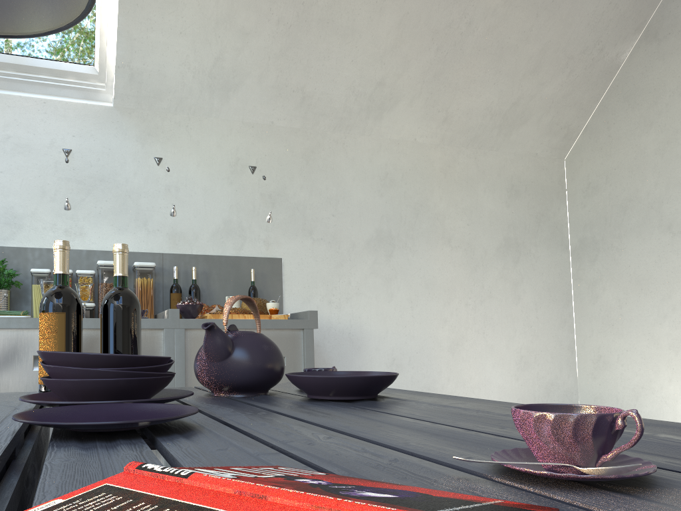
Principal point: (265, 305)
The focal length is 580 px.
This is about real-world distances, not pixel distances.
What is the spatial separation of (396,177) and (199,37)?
162cm

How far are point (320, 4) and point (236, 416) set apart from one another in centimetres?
316

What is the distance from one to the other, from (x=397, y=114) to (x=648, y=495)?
3.91 m

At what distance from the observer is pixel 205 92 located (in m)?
3.58

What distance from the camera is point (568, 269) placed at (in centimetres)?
454

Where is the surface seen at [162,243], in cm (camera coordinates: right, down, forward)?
(-64, -38, 354)

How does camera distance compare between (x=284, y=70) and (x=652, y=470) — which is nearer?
(x=652, y=470)

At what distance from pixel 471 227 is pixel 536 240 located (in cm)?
59

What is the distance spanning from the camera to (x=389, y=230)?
13.3ft

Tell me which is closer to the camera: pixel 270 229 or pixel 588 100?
pixel 270 229

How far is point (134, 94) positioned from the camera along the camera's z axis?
349 cm

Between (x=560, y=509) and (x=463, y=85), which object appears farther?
(x=463, y=85)

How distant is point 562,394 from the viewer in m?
4.42

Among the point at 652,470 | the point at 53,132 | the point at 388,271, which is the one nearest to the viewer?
the point at 652,470

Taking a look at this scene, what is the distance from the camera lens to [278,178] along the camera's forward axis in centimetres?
382

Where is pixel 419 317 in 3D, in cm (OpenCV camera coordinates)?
(105, 9, 408)

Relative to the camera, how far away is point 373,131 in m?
4.04

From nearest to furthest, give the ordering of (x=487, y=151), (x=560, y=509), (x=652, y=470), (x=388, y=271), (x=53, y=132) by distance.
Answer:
1. (x=560, y=509)
2. (x=652, y=470)
3. (x=53, y=132)
4. (x=388, y=271)
5. (x=487, y=151)

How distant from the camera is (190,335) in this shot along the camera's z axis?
9.86 feet

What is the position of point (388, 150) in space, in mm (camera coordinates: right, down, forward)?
(853, -1093, 4100)

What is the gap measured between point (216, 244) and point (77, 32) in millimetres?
1443

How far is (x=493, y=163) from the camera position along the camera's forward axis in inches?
173

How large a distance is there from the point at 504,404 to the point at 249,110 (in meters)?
3.10
